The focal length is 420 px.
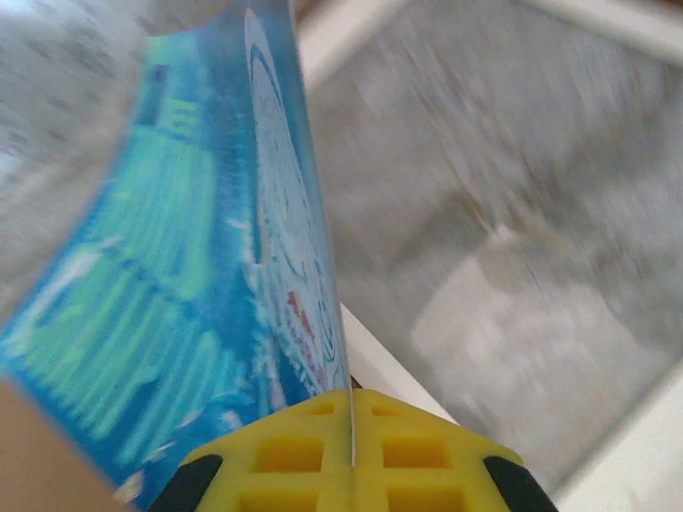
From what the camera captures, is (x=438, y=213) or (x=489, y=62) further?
(x=489, y=62)

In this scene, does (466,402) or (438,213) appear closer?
(466,402)

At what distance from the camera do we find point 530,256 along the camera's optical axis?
24.4cm

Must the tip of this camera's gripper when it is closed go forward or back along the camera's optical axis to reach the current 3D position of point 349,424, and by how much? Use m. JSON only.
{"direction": "back", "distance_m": 0.020}

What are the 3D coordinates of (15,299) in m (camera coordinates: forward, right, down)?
(0.355, -0.285, 0.037)

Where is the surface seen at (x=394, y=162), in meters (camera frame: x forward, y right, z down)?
(0.294, 0.033, -0.066)

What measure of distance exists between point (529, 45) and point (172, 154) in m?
0.293

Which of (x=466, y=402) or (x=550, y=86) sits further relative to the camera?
(x=550, y=86)

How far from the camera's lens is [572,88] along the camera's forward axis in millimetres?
273

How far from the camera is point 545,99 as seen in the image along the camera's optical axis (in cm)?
27.6

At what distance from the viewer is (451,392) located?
232mm

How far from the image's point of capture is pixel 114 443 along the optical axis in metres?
0.278

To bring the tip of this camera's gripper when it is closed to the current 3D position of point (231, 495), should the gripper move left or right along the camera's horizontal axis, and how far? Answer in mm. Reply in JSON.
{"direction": "left", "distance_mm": 17}

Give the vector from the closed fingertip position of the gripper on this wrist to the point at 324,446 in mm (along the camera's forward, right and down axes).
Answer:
(-24, -5, -4)

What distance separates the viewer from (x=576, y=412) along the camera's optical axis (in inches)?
8.31

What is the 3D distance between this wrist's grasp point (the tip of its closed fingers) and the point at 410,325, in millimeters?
162

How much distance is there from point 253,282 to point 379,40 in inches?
8.60

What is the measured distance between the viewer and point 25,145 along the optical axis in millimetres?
404

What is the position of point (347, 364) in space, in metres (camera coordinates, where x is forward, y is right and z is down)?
(0.253, 0.000, 0.065)

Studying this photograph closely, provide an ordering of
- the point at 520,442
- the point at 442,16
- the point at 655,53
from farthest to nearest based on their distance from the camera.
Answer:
1. the point at 442,16
2. the point at 655,53
3. the point at 520,442

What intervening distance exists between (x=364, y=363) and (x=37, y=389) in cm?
25.6

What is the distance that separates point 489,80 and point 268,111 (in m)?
0.172

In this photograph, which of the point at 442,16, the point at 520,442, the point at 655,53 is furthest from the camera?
the point at 442,16

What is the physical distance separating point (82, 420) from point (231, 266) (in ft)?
0.495

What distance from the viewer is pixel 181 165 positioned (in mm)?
349

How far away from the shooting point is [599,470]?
199 mm

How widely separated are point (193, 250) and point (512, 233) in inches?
8.83
